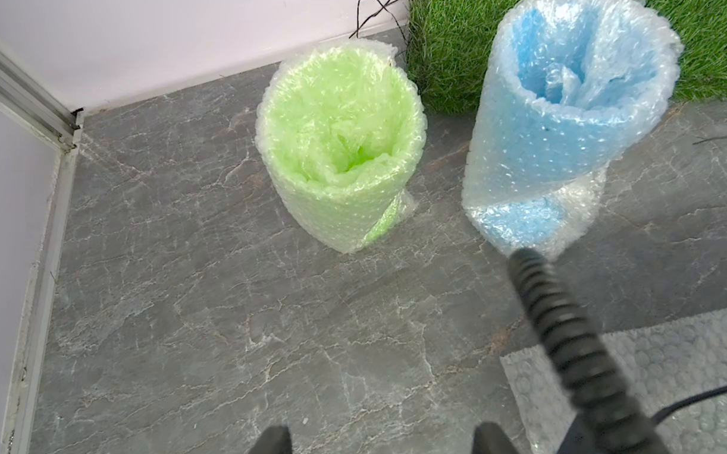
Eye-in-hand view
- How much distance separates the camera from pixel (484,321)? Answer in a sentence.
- Pixel (484,321) has a depth from the camera of 13.0 inches.
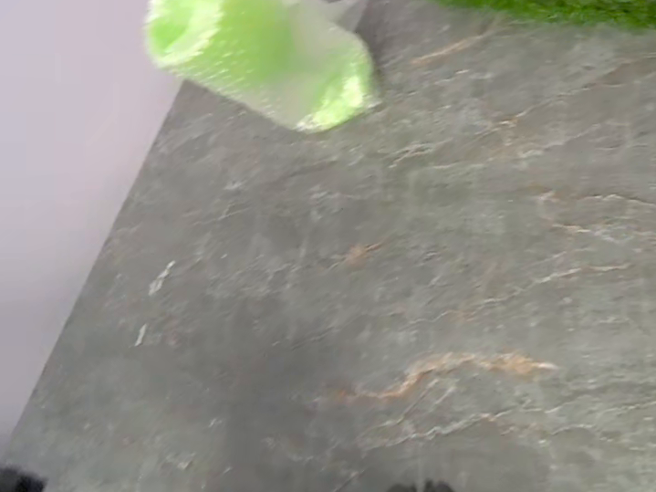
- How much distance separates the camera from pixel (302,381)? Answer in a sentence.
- Pixel (302,381) has a depth from the camera of 18.4 inches.
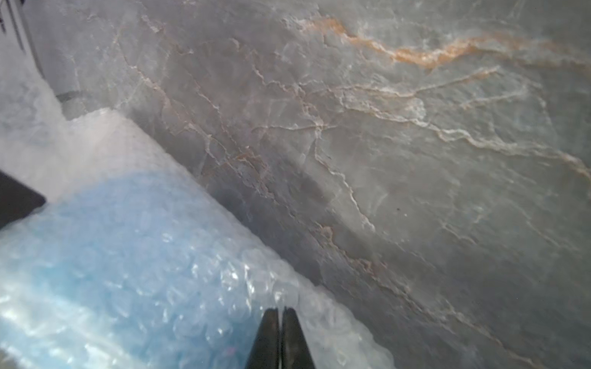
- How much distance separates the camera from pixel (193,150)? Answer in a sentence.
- Pixel (193,150) has a depth from the camera of 7.0 inches.
